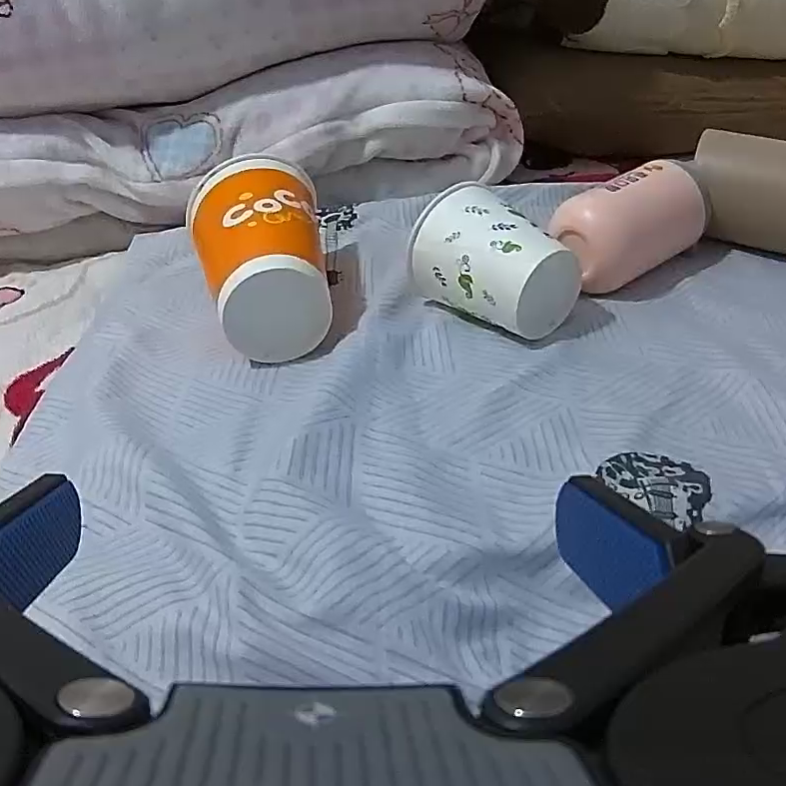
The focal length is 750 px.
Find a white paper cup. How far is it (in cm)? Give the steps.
Pixel: (480, 257)
Edge pixels: (414, 224), (577, 293)
Size in pixels = √((577 - 414)² + (293 - 224)²) = 177 px
Real size ≈ 9.9 cm
Depth = focal length × real size / size in pixels = 750 × 9.9 / 177 = 41.9 cm
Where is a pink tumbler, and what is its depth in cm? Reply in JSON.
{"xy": [647, 216], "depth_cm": 40.4}
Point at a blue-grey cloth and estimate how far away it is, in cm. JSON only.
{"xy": [348, 513], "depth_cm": 28.5}
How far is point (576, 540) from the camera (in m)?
0.13
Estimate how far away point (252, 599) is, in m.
0.25
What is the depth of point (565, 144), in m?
0.69
